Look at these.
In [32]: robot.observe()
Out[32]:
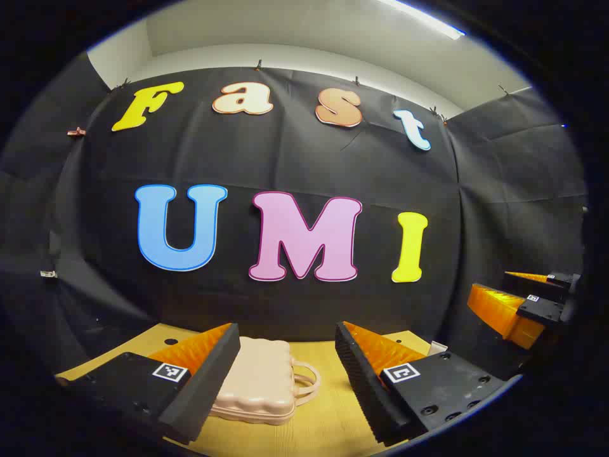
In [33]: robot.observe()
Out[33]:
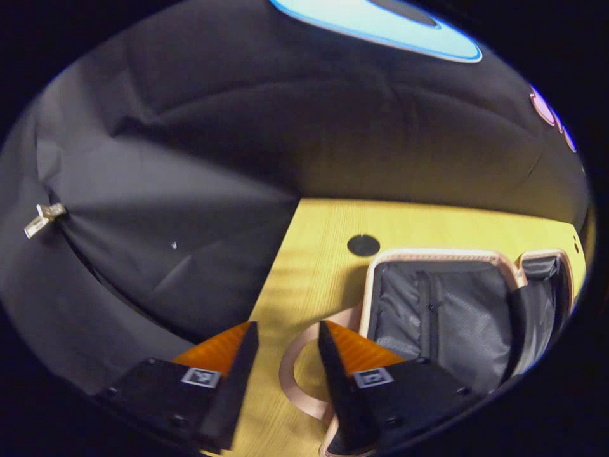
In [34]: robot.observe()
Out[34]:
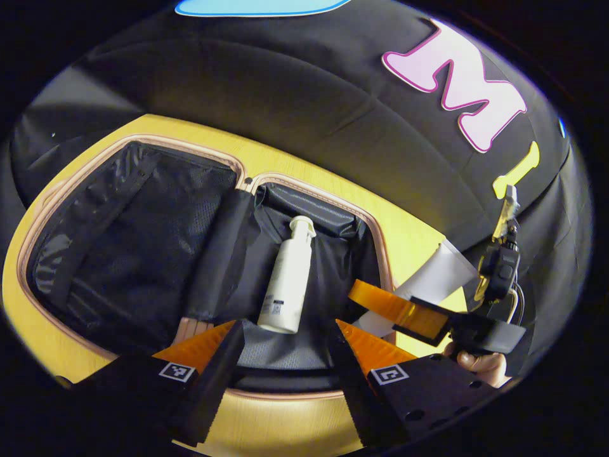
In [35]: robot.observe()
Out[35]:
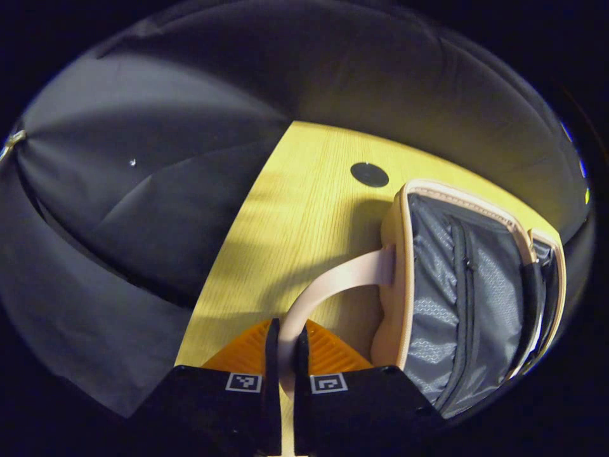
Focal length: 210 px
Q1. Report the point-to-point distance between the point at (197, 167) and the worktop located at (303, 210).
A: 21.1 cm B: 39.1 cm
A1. A

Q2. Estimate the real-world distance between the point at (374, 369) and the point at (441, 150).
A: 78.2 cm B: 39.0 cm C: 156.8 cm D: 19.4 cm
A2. B

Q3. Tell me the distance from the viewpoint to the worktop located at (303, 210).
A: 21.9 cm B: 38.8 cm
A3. A

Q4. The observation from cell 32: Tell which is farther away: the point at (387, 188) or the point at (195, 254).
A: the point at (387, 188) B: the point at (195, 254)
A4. A

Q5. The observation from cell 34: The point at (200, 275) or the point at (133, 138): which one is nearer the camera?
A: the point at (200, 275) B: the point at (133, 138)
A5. A

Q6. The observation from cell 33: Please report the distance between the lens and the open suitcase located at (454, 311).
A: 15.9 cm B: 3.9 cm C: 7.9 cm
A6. A

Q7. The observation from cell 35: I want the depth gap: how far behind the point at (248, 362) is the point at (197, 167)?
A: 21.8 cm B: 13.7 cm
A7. A

